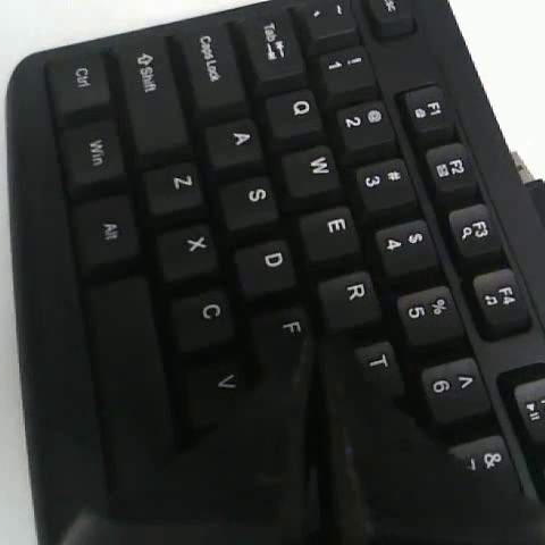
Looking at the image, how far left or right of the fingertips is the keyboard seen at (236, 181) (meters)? Roughly 0.021 m left.
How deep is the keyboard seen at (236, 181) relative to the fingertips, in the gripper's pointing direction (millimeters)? 52 mm or so.
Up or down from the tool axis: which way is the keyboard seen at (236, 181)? You'd move up.
